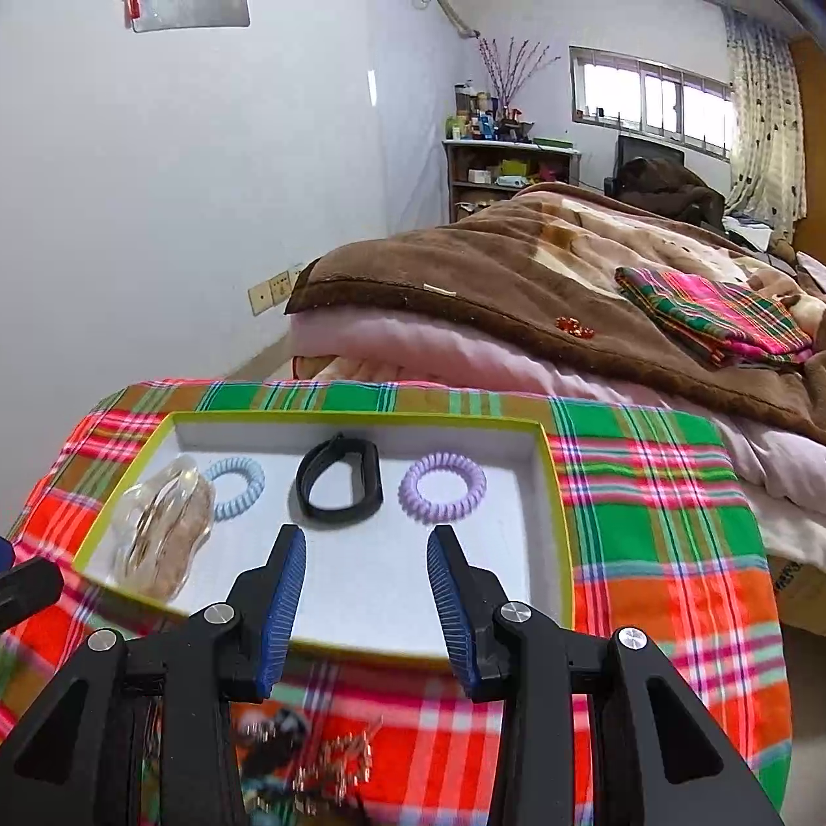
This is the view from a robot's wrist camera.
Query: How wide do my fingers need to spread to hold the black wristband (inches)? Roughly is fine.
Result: 2
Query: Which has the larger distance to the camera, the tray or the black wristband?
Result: black wristband
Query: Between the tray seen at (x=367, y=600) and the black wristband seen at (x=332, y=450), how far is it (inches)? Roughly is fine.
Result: 4
